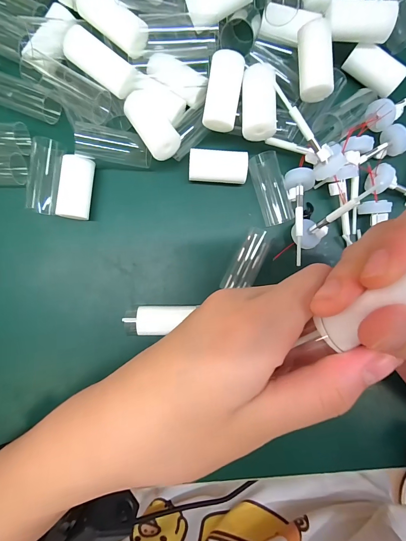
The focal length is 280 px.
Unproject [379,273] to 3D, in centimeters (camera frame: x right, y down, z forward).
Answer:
(5.7, 0.1, 9.0)

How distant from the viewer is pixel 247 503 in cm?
29.7

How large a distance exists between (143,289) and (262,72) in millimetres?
164

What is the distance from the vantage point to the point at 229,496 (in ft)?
0.996

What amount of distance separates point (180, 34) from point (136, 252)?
153mm

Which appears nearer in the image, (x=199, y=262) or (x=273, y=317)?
(x=273, y=317)

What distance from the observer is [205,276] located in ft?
0.676

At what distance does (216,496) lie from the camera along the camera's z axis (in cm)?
30.6

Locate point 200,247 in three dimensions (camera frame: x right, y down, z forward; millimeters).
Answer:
(-2, -17, 207)

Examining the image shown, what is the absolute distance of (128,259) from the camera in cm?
20.7

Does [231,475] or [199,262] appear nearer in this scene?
[199,262]

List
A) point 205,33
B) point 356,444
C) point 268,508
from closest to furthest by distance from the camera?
point 205,33 < point 356,444 < point 268,508

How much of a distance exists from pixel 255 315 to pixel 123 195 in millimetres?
148

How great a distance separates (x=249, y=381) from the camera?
0.097 metres

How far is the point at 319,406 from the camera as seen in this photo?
96mm

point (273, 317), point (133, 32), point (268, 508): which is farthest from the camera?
point (268, 508)

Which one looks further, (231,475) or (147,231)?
(231,475)

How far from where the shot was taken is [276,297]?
0.349 feet

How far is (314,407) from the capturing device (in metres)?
0.096

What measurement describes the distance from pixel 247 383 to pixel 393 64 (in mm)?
237

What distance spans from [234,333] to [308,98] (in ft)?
0.547

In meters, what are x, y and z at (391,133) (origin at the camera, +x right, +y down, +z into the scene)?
(0.134, -0.097, 0.198)
